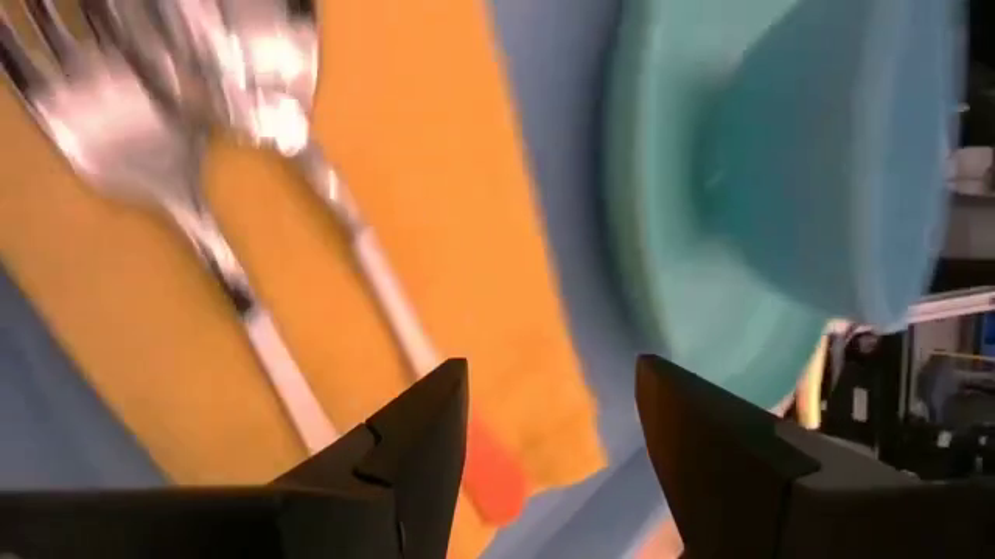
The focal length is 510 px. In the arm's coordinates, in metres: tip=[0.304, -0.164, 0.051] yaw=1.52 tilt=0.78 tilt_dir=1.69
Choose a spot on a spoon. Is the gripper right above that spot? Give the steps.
Spoon: pixel (288, 93)
Where the gripper would land: (411, 321)
Error right in the picture ≈ -0.028 m
Error up in the picture ≈ 0.061 m
Picture right, in the arm's axes = (cos(yaw), sin(yaw)) = (cos(1.52), sin(1.52)) = (0.051, 0.999)
Picture up, in the arm's axes = (-sin(yaw), cos(yaw)) = (-0.999, 0.051)
Move = error right × picture right + error up × picture up = -0.028 × (0.051, 0.999) + 0.061 × (-0.999, 0.051) = (-0.062, -0.025) m
New position = tip + move = (0.304, -0.164) + (-0.062, -0.025) = (0.242, -0.189) m
Distance to move = √((-0.062)² + (-0.025)²) = 0.067 m
Lined up (within 0.02 m)? 0.067 ≥ 0.02, so no
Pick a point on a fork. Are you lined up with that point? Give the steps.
Fork: pixel (148, 171)
Where the gripper would land: (411, 321)
Error right in the picture ≈ -0.058 m
Error up in the picture ≈ 0.044 m
Picture right, in the arm's axes = (cos(yaw), sin(yaw)) = (cos(1.52), sin(1.52)) = (0.051, 0.999)
Picture up, in the arm's axes = (-sin(yaw), cos(yaw)) = (-0.999, 0.051)
Move = error right × picture right + error up × picture up = -0.058 × (0.051, 0.999) + 0.044 × (-0.999, 0.051) = (-0.047, -0.056) m
New position = tip + move = (0.304, -0.164) + (-0.047, -0.056) = (0.257, -0.220) m
Distance to move = √((-0.047)² + (-0.056)²) = 0.073 m
Lined up (within 0.02 m)? 0.073 ≥ 0.02, so no
